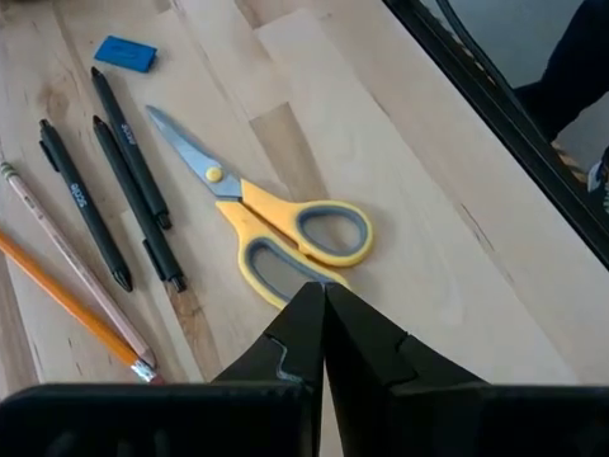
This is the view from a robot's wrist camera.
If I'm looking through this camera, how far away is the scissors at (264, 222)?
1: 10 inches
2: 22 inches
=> 1
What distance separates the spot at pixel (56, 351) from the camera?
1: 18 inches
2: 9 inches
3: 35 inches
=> 2
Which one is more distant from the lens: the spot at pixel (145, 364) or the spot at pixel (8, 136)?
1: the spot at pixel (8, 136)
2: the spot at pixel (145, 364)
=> 1
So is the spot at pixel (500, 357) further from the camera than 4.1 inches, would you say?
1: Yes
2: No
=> 1
